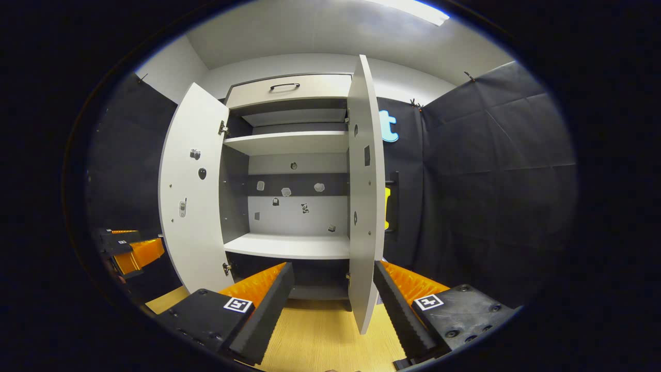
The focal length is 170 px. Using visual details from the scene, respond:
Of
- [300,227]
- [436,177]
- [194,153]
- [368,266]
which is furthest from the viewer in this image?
[436,177]

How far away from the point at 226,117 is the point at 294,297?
2.728 feet

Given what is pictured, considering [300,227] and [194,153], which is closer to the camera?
[194,153]

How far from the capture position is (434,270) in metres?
0.94

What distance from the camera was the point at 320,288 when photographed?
53.3 cm

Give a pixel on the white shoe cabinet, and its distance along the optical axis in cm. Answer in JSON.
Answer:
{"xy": [292, 247], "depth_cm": 55.4}

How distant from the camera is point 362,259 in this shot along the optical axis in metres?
0.31

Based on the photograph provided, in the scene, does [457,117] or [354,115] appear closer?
[354,115]

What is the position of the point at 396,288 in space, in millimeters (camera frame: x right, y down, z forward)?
(45, 78, 91)

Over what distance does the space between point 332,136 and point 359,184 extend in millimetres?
287

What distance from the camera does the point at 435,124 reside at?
1.03m

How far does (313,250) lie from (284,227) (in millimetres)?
296

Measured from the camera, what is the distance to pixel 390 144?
3.760 feet

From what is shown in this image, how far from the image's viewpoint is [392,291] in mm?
88

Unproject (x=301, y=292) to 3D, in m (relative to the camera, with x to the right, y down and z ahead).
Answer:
(-0.112, 0.434, 0.506)

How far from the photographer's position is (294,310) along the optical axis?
48.1 cm

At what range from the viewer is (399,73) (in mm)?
1179

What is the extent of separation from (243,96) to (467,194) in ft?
4.32
